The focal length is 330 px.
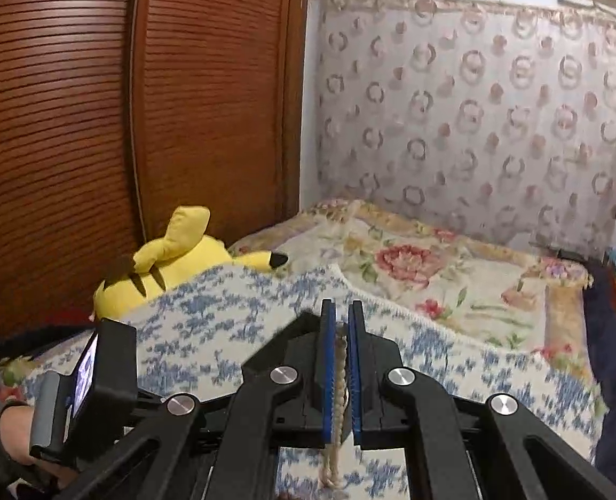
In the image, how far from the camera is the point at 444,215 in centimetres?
208.0

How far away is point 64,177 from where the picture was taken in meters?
0.710

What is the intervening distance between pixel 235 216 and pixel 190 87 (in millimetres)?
558

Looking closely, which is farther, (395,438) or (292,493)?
(292,493)

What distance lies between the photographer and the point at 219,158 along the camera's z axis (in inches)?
45.96

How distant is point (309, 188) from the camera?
2.579 metres

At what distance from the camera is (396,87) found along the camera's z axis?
1.918 m

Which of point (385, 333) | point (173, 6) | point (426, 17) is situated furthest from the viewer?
point (426, 17)

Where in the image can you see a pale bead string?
(338,381)

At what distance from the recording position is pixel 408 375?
0.078 meters

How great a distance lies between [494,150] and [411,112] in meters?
0.597

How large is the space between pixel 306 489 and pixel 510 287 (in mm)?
1071

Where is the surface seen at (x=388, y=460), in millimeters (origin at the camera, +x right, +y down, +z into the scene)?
(77, 220, 283)

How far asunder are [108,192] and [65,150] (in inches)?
7.81

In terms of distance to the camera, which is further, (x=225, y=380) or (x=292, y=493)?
(x=225, y=380)

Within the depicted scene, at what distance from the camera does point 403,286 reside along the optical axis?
41.81 inches

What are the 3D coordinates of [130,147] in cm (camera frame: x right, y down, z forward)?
(-54.4, -29.8, 85.6)

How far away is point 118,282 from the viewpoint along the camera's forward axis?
0.678 metres
